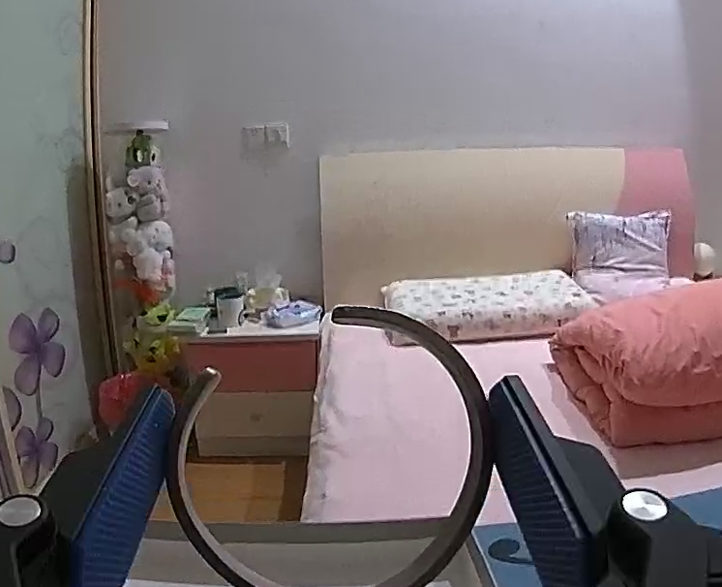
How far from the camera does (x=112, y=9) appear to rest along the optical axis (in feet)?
6.57

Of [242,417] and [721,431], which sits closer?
[721,431]

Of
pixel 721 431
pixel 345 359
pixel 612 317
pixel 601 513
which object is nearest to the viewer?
pixel 601 513

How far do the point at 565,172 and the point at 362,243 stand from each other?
2.601 feet

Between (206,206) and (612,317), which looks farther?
(206,206)

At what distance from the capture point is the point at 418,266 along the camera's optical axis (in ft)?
6.96

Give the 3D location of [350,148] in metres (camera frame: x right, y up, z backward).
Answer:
(-0.035, 0.522, -2.123)

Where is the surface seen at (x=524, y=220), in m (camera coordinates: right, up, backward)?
(0.590, 0.256, -2.095)

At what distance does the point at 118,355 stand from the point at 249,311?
0.61 metres

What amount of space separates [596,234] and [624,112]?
535 millimetres

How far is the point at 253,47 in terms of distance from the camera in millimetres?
2052

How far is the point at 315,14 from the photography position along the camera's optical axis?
2.03 meters

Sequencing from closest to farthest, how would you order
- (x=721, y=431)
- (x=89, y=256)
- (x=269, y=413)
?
(x=721, y=431) → (x=269, y=413) → (x=89, y=256)

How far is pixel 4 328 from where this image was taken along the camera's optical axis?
1474 mm

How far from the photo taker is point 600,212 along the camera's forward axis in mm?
2086

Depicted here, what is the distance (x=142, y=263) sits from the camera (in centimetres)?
196.3

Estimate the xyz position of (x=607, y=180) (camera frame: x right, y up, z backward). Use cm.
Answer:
(92.5, 40.5, -207.7)

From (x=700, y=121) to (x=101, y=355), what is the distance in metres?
2.58

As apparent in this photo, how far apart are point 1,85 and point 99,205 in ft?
2.37

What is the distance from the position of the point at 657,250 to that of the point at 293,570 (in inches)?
80.64

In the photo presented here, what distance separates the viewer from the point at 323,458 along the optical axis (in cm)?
111.8

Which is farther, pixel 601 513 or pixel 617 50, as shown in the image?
pixel 617 50

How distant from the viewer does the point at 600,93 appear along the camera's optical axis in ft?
6.87
